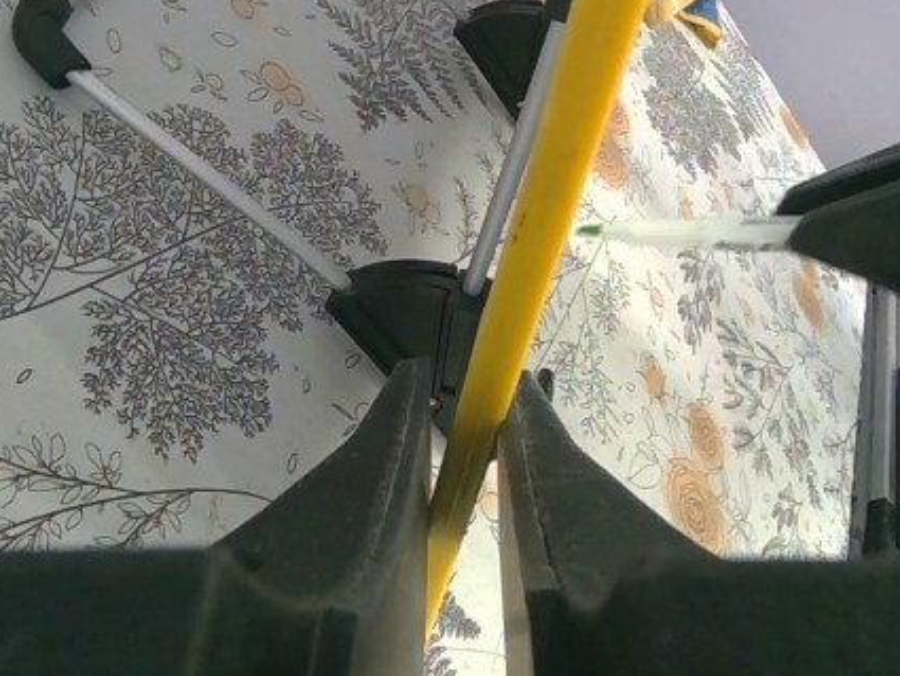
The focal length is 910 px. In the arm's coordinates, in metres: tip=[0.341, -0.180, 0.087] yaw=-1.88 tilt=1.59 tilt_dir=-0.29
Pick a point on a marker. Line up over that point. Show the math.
Marker: pixel (750, 232)
Going straight down, the gripper lands at: (178, 544)
Offset right in the image ≈ 0.106 m
Offset up in the image ≈ 0.100 m
Image right, in the arm's axes = (cos(yaw), sin(yaw)) = (cos(-1.88), sin(-1.88)) = (-0.304, -0.953)
Image up, in the arm's axes = (-sin(yaw), cos(yaw)) = (0.953, -0.304)
Move = offset right × image right + offset up × image up = 0.106 × (-0.304, -0.953) + 0.100 × (0.953, -0.304) = (0.063, -0.131) m
Target = tip + move = (0.341, -0.180) + (0.063, -0.131) = (0.404, -0.311) m
Distance to move = √(0.063² + (-0.131)²) = 0.145 m
Lined up before moving (within 0.02 m)? 0.145 ≥ 0.02, so no
